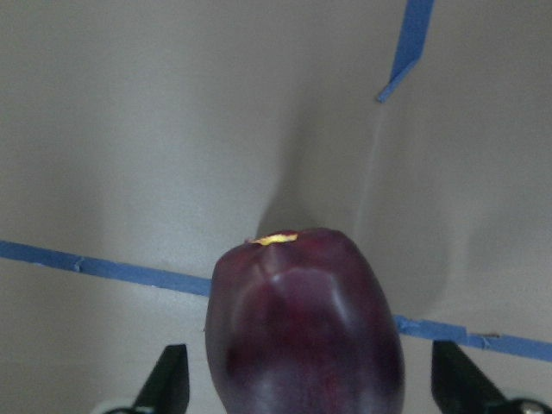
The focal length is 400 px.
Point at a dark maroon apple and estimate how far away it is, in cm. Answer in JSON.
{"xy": [302, 336], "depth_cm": 12.4}
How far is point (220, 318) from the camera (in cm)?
14.1
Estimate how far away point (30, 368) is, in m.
0.229
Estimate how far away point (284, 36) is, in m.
0.160
